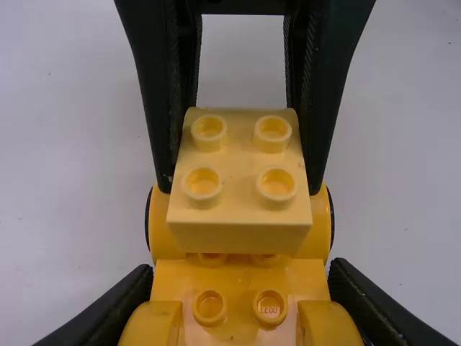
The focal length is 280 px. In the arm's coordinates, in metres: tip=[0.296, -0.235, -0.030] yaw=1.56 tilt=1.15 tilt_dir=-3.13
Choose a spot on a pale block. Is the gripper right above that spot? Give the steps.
Pale block: pixel (240, 169)
Going straight down, the gripper lands at: (238, 277)
Offset right in the picture ≈ 0.004 m
Offset up in the picture ≈ 0.013 m
Picture right, in the arm's axes = (cos(yaw), sin(yaw)) = (cos(1.56), sin(1.56)) = (0.011, 1.000)
Picture up, in the arm's axes = (-sin(yaw), cos(yaw)) = (-1.000, 0.011)
Move = offset right × picture right + offset up × picture up = 0.004 × (0.011, 1.000) + 0.013 × (-1.000, 0.011) = (-0.013, 0.004) m
Goal = tip + move = (0.296, -0.235) + (-0.013, 0.004) = (0.283, -0.231) m
Length of the move = √((-0.013)² + 0.004²) = 0.014 m
Lined up (within 0.02 m)? 0.014 < 0.02, so yes
